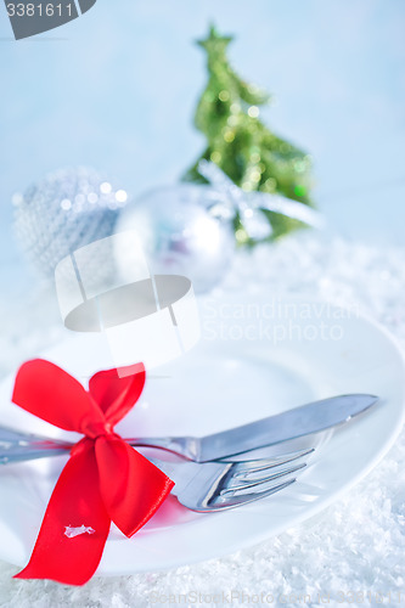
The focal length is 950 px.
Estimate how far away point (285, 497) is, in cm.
46.4
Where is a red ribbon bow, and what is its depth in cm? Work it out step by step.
Location: (88, 468)
Endpoints: (88, 578), (93, 376)
Size in the image = sqrt((93 - 88)**2 + (578 - 376)**2) = 202 px
Actual size ~ 10.6 cm
Distance from the camera = focal length * actual size / size in the image = 950 * 10.6 / 202 = 49.9 cm
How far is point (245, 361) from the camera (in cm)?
62.1
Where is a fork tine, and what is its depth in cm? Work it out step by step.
Location: (247, 497)
Endpoints: (207, 510), (296, 479)
Size in the image = sqrt((296 - 207)**2 + (510 - 479)**2) = 94 px
Actual size ~ 4.6 cm
Distance from the camera = focal length * actual size / size in the image = 950 * 4.6 / 94 = 46.5 cm
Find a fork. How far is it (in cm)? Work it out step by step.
Location: (230, 480)
Endpoints: (173, 488), (305, 466)
Size in the image = sqrt((305 - 173)**2 + (488 - 466)**2) = 134 px
Actual size ~ 6.9 cm
Distance from the camera = focal length * actual size / size in the image = 950 * 6.9 / 134 = 48.9 cm
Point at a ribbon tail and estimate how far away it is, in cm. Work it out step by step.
Location: (72, 525)
Endpoints: (57, 581), (93, 443)
Size in the image = sqrt((93 - 57)**2 + (581 - 443)**2) = 143 px
Actual size ~ 7.1 cm
Distance from the camera = focal length * actual size / size in the image = 950 * 7.1 / 143 = 47.2 cm
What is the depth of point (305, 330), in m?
0.625
